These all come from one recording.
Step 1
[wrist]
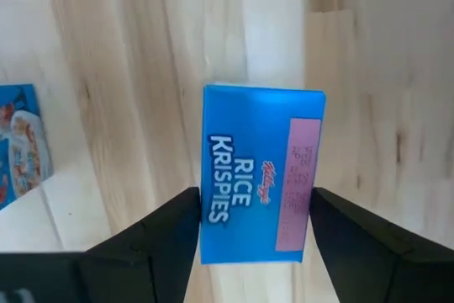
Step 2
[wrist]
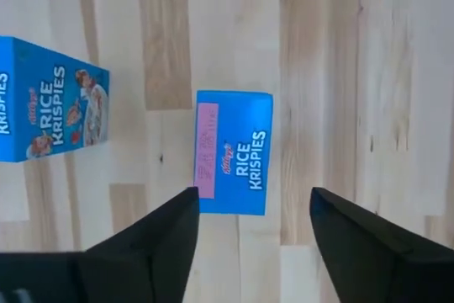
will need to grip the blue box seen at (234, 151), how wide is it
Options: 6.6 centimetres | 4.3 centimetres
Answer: 4.3 centimetres
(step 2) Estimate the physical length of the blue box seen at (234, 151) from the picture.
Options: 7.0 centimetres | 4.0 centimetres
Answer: 7.0 centimetres
